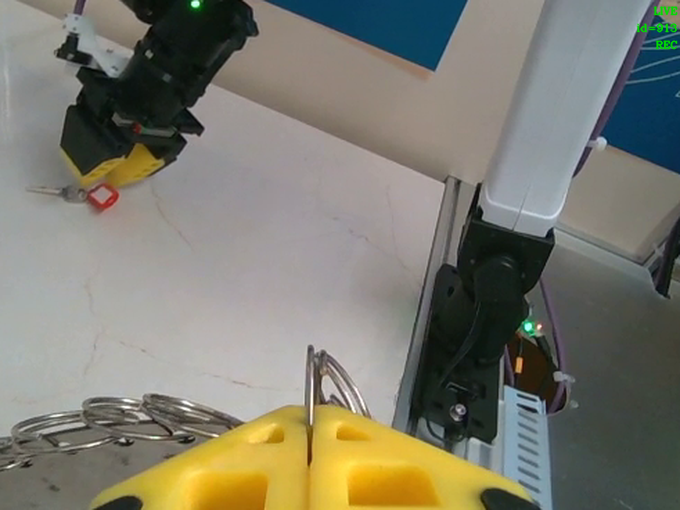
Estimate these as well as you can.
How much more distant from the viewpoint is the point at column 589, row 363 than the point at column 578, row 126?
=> 20.4 centimetres
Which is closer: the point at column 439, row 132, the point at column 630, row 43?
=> the point at column 630, row 43
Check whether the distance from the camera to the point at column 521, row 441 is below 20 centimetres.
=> nope
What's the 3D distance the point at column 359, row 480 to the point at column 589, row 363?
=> 55.3 centimetres
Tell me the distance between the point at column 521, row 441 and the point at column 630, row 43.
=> 30.7 centimetres
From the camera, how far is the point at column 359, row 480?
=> 7.3 centimetres
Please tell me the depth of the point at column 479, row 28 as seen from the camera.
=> 65.1 centimetres
